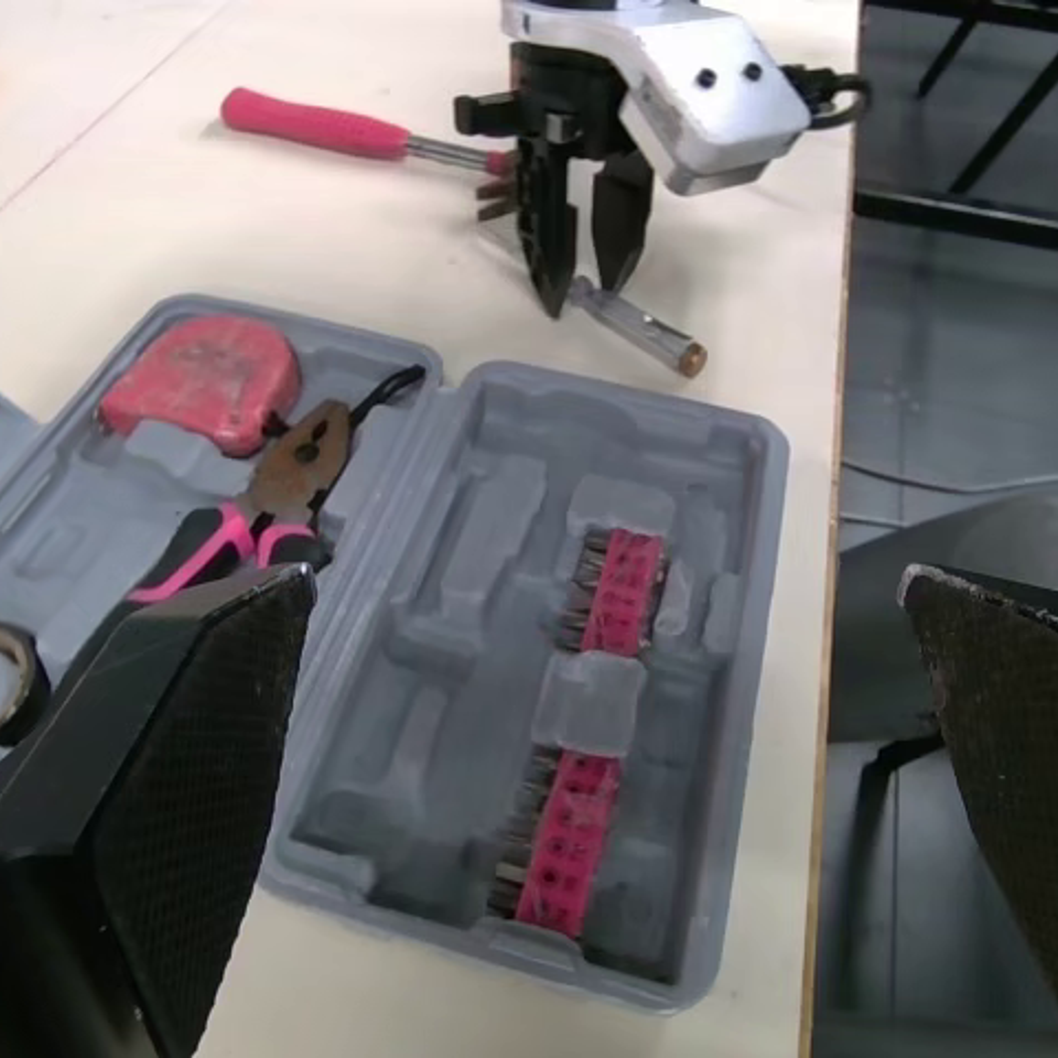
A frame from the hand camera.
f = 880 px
- the pink bit strip at (578, 810) span across (cm): 1.7
- the pink bit strip at (578, 810) estimated length (cm): 4.6
